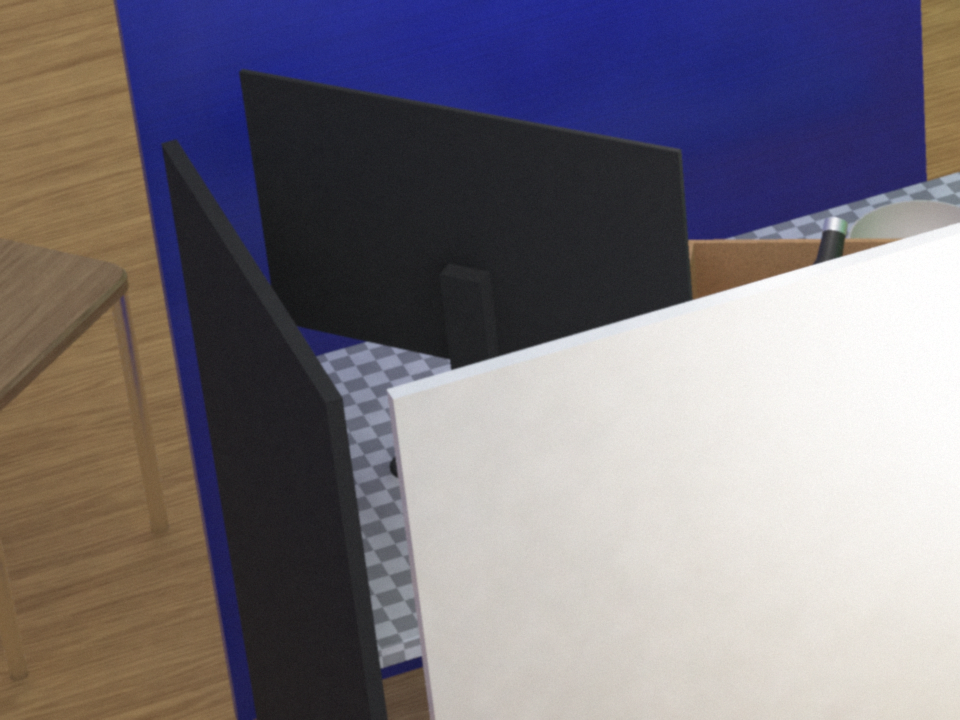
I'm wondering how far the monitor at [457, 221] is from the surface at [9, 528]. Give it in meters. Roughly is fine. Digits only.
1.5

How far from the surface at [753, 392] is the surface at [215, 275]? Give it in meters. Roughly is fine. Digits only.
0.8

What distance separates the surface at [611, 224] from the surface at [405, 690]? Give it in meters. Roughly is fine. Digits only.
1.2

quick check: the surface at [753, 392] or the surface at [406, 348] closer to cam?
surface at [753, 392]

Which is more close to camera, the surface at [9, 528] or the surface at [611, 224]?
surface at [611, 224]

which is nearer, the surface at [387, 263] or the surface at [405, 690]
surface at [387, 263]

Estimate the distance from the camera to the monitor at [457, 221]. Give it in meters. Roughly is fine. Digits only.
4.4

